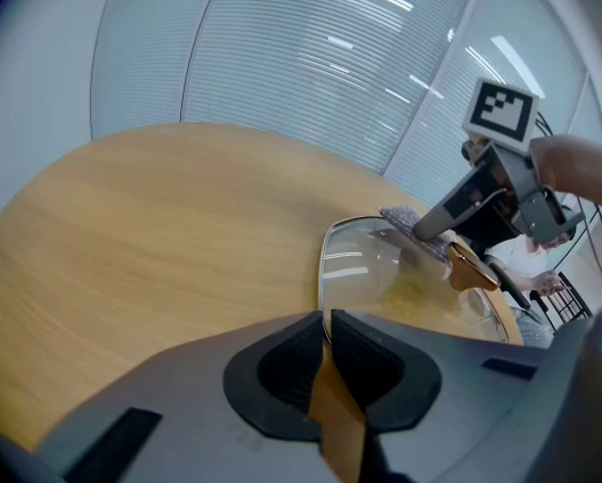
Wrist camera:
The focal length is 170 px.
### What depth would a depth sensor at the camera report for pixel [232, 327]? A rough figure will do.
Around 10 centimetres.

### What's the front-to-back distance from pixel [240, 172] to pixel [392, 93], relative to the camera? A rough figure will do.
Around 22 centimetres.

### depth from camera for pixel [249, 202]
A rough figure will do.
Around 21 centimetres.

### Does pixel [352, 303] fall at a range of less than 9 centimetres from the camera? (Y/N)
N.

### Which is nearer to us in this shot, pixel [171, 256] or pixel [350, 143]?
Pixel [171, 256].

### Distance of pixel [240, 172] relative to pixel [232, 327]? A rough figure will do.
Around 23 centimetres.

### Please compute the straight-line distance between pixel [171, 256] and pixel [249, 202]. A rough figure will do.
Around 11 centimetres.

